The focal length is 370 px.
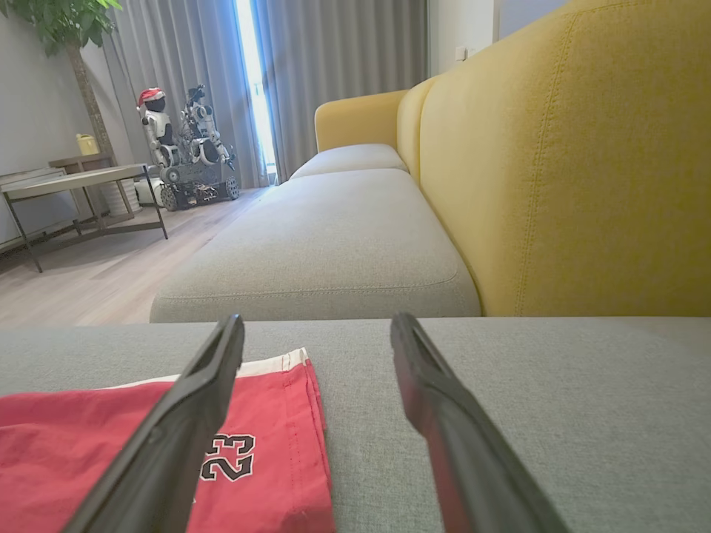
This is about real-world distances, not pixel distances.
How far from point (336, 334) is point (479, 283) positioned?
32.6 cm

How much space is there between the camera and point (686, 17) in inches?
15.38

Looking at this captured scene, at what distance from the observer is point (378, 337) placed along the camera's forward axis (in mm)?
354

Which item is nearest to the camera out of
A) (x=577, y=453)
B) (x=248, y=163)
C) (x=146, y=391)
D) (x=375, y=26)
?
(x=577, y=453)

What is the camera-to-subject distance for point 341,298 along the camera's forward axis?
558 mm

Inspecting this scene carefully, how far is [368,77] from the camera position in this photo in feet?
11.299

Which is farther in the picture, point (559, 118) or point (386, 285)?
point (386, 285)

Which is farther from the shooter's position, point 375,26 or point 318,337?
point 375,26

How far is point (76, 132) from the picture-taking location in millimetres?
2865

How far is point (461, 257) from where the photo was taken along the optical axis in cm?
70.9

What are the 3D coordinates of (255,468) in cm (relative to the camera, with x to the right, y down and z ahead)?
(-5.6, 11.4, 19.3)

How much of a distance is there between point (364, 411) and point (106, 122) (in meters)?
3.915

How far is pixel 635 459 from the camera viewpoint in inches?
8.21

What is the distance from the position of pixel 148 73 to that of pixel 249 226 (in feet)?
11.508

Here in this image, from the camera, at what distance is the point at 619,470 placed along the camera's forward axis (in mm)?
202

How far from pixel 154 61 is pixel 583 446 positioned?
421.4 centimetres

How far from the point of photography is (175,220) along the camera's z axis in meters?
2.683

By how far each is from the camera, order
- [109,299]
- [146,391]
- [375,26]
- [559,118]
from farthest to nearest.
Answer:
[375,26], [109,299], [559,118], [146,391]

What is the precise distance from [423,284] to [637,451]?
36.7 cm

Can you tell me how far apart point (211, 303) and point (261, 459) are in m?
0.419

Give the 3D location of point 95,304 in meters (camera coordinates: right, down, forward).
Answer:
(-1.069, 0.153, 1.375)

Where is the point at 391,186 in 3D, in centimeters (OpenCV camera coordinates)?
(10.5, -24.3, 115.5)

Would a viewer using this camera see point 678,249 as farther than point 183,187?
No
